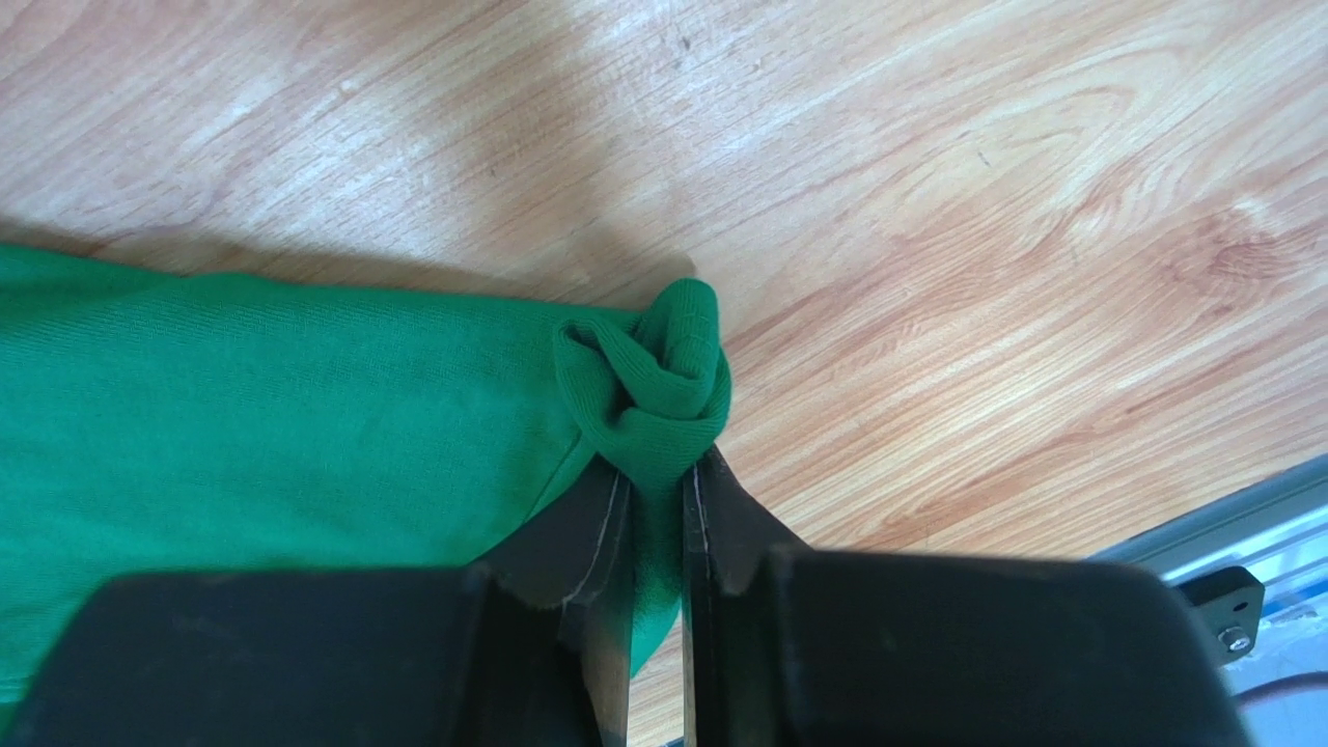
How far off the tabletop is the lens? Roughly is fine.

5 in.

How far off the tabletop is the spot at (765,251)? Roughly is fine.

0 in.

